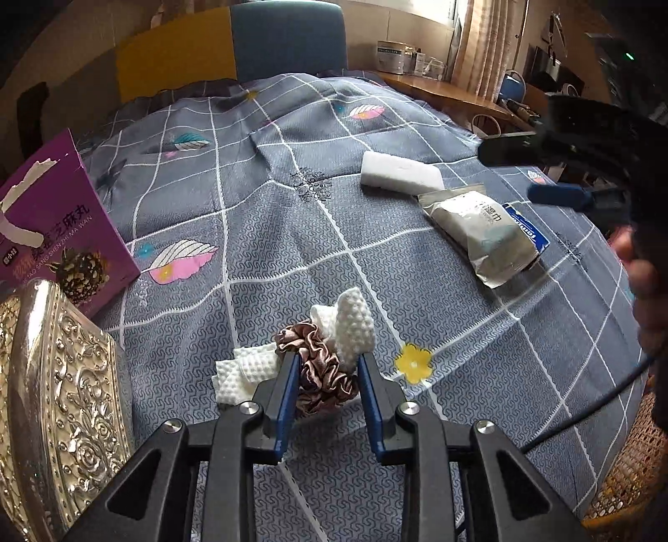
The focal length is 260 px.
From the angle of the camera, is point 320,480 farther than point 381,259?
No

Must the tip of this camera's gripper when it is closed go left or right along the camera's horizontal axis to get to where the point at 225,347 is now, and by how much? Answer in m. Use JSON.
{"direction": "left", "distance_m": 0.068}

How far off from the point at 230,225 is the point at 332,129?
0.787 ft

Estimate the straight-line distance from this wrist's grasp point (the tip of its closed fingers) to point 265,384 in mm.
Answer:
46

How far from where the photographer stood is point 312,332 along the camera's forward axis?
12.5 centimetres

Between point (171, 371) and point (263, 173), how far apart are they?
8.86 inches

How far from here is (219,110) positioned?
45.3 centimetres

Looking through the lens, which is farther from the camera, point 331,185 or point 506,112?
point 506,112

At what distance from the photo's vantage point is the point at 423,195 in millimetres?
242

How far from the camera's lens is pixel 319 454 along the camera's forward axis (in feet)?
0.40

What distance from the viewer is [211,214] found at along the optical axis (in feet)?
0.77

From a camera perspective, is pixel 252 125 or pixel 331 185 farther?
pixel 252 125

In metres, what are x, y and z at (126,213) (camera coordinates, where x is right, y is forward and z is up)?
(-0.242, 0.226, 0.093)

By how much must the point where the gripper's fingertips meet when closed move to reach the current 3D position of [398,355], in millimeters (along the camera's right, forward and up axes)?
(46, 30, -8)

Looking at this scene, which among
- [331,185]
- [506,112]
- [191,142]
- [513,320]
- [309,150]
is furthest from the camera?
[506,112]

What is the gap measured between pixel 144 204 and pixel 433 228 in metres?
0.33

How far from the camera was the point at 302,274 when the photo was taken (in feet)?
0.64

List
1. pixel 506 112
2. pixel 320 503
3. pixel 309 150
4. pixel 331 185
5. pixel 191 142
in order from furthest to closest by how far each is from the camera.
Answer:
pixel 506 112 > pixel 191 142 > pixel 309 150 > pixel 331 185 > pixel 320 503

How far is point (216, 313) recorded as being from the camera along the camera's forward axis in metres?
0.17

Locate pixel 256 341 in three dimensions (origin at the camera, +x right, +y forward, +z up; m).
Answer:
(-0.047, 0.160, -0.033)

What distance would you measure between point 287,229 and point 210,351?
124 mm

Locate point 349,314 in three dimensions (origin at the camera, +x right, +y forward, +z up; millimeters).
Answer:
(10, 123, -12)

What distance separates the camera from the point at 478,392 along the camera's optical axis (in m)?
0.14

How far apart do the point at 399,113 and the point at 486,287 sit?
349 millimetres

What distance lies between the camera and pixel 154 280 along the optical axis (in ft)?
0.61

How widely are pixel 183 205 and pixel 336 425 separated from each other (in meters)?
0.26

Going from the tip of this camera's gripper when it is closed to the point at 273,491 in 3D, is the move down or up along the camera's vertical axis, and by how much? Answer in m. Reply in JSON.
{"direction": "down", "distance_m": 0.077}
